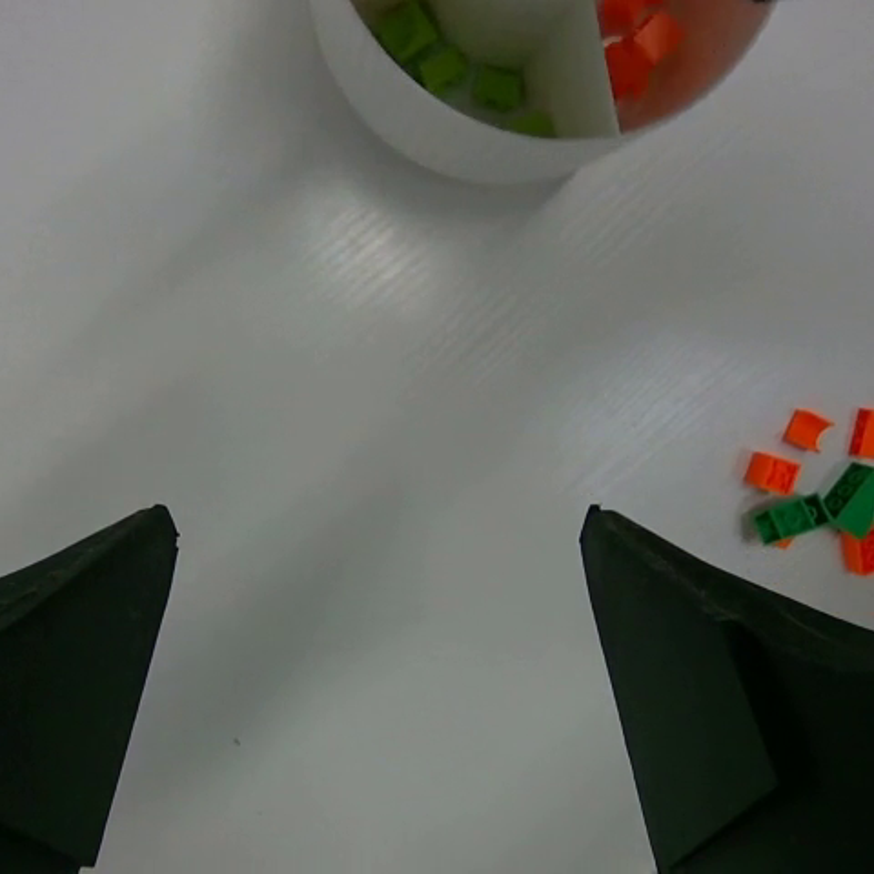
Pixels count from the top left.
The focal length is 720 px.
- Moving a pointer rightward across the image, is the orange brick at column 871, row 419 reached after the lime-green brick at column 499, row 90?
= yes
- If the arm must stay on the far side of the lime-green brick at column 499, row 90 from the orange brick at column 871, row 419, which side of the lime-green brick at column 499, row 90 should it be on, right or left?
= left
